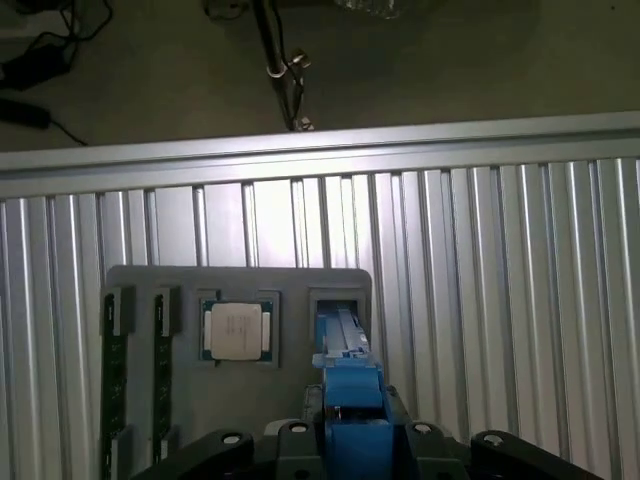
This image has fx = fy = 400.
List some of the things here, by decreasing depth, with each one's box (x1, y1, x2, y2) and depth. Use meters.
black power adapter: [1, 44, 70, 91]; 1.150 m
gray plastic tray: [103, 266, 371, 478]; 0.298 m
green RAM module: [101, 293, 127, 480]; 0.283 m

